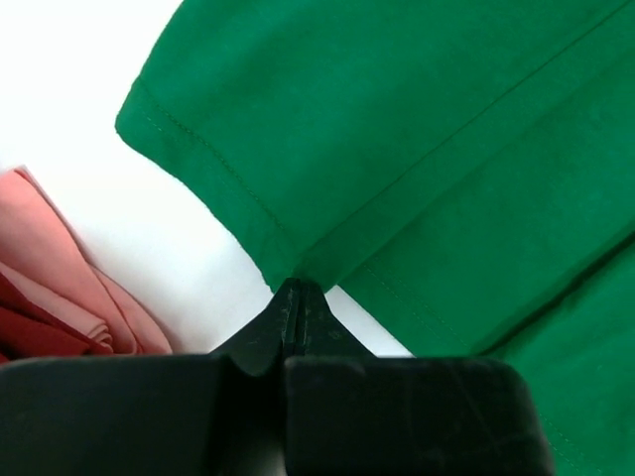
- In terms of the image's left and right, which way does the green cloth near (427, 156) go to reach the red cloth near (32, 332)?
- Left.
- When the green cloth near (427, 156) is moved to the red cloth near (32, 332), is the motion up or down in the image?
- Down.
